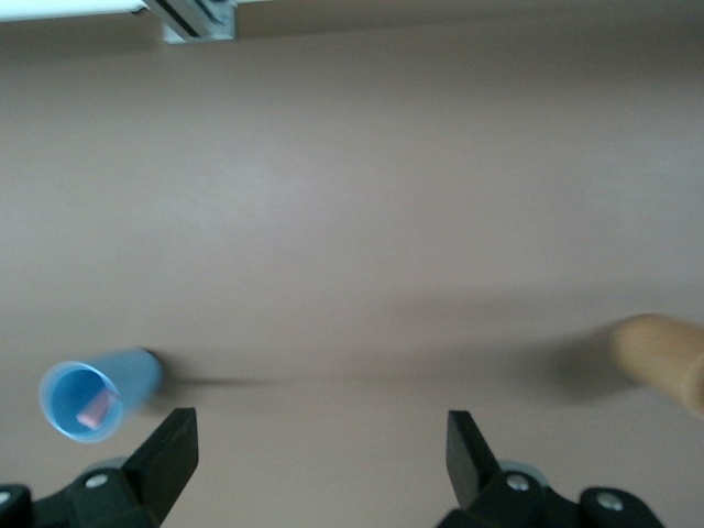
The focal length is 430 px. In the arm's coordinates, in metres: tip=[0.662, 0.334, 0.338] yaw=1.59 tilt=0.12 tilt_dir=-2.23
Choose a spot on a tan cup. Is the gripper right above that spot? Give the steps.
Tan cup: pixel (658, 349)
Spot straight below the gripper: (371, 305)
Gap right in the picture ≈ 0.285 m
Gap up in the picture ≈ -0.037 m
Picture right, in the arm's axes = (cos(yaw), sin(yaw)) = (cos(1.59), sin(1.59)) = (-0.019, 1.000)
Picture up, in the arm's axes = (-sin(yaw), cos(yaw)) = (-1.000, -0.019)
Move = gap right × picture right + gap up × picture up = 0.285 × (-0.019, 1.000) + (-0.037) × (-1.000, -0.019) = (0.032, 0.286) m
Goal = tip + move = (0.662, 0.334) + (0.032, 0.286) = (0.694, 0.620) m
Length of the move = √(0.032² + 0.286²) = 0.288 m
Lined up (within 0.02 m)? 0.288 ≥ 0.02, so no
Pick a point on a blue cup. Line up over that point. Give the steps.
Blue cup: pixel (86, 396)
Spot straight below the gripper: (371, 305)
Gap right in the picture ≈ -0.316 m
Gap up in the picture ≈ -0.094 m
Picture right, in the arm's axes = (cos(yaw), sin(yaw)) = (cos(1.59), sin(1.59)) = (-0.019, 1.000)
Picture up, in the arm's axes = (-sin(yaw), cos(yaw)) = (-1.000, -0.019)
Move = gap right × picture right + gap up × picture up = -0.316 × (-0.019, 1.000) + (-0.094) × (-1.000, -0.019) = (0.100, -0.314) m
Goal = tip + move = (0.662, 0.334) + (0.100, -0.314) = (0.762, 0.020) m
Length of the move = √(0.100² + (-0.314)²) = 0.330 m
Already lined up (within 0.02 m)? 0.330 ≥ 0.02, so no
